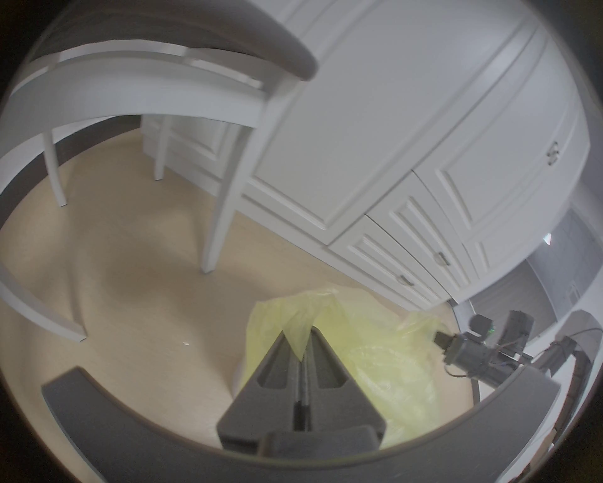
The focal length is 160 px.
nearest pick (the spot at (249, 253), the spot at (406, 262)): spot at (249, 253)
direct distance the spot at (285, 145)–the spot at (165, 304) (centimeters): 46.0
the spot at (411, 139) z-depth (centimeters): 30.5
the spot at (426, 277) distance from viewpoint (centimeters): 60.9
estimated depth of the spot at (165, 304) (centimeters): 26.8
d(the spot at (422, 301), the spot at (426, 277)) (centimeters): 24.5
distance between the spot at (249, 253) and the spot at (411, 139) (centimeters): 53.6
the spot at (285, 145) camera range (centimeters): 37.5
